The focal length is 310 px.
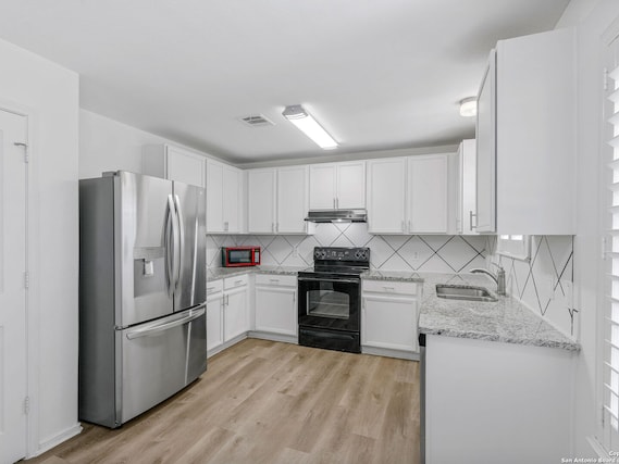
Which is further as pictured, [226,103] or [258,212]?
[258,212]

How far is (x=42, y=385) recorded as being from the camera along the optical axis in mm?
1858

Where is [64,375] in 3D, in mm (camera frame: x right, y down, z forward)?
(-1559, 915, 1979)

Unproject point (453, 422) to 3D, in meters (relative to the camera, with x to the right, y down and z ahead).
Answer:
(0.67, 0.89, 1.47)

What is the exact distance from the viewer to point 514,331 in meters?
1.45

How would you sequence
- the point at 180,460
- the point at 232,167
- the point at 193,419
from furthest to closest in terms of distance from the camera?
1. the point at 232,167
2. the point at 193,419
3. the point at 180,460

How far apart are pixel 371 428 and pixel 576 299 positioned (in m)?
1.49

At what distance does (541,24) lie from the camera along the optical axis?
1550 millimetres

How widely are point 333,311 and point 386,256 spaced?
3.17 ft

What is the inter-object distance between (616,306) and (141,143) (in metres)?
3.59

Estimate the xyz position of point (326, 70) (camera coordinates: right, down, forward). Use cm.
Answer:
(11, -102, 196)

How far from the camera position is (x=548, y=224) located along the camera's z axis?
1.32m

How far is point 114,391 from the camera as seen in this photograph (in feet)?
6.73

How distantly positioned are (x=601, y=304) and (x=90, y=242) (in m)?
2.74

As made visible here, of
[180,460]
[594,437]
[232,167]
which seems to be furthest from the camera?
[232,167]

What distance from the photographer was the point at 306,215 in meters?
3.95

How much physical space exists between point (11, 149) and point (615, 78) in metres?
2.73

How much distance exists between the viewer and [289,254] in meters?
4.34

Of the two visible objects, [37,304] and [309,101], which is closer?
[37,304]

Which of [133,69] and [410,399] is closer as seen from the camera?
[133,69]

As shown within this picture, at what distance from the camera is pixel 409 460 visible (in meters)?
1.82

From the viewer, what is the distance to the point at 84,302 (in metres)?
2.16

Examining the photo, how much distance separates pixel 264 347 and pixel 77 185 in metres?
2.50
